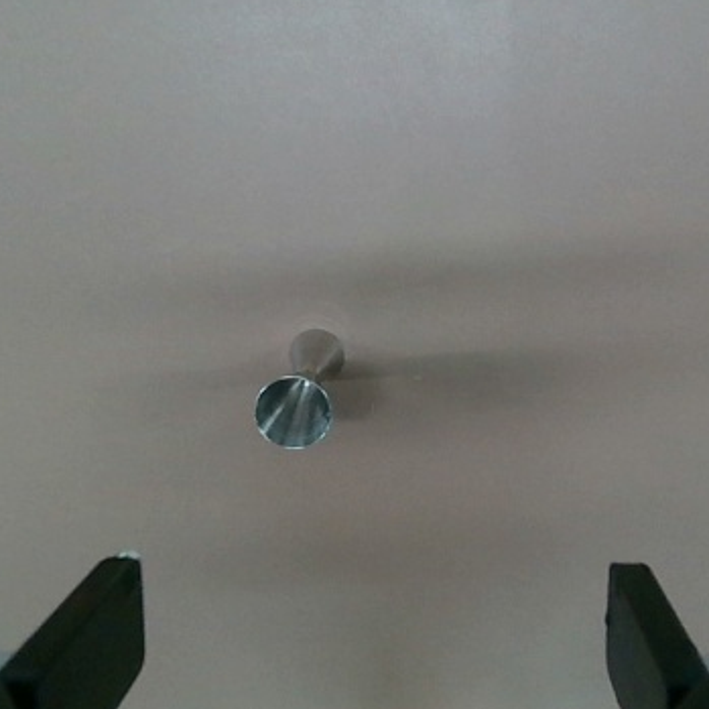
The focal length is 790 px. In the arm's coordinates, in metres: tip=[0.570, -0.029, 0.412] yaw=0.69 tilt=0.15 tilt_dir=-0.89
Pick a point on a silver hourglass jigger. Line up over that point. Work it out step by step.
Silver hourglass jigger: at (293, 409)
Spot straight below the gripper: (415, 225)
Offset right in the image ≈ -0.078 m
Offset up in the image ≈ -0.095 m
Image right, in the arm's axes = (cos(yaw), sin(yaw)) = (cos(0.69), sin(0.69)) = (0.771, 0.637)
Image up, in the arm's axes = (-sin(yaw), cos(yaw)) = (-0.637, 0.771)
Move = offset right × image right + offset up × image up = -0.078 × (0.771, 0.637) + (-0.095) × (-0.637, 0.771) = (0.000, -0.123) m
Goal = tip + move = (0.570, -0.029) + (0.000, -0.123) = (0.570, -0.152) m
Length of the move = √(0.000² + (-0.123)²) = 0.123 m
Already lined up (within 0.02 m)? 0.123 ≥ 0.02, so no
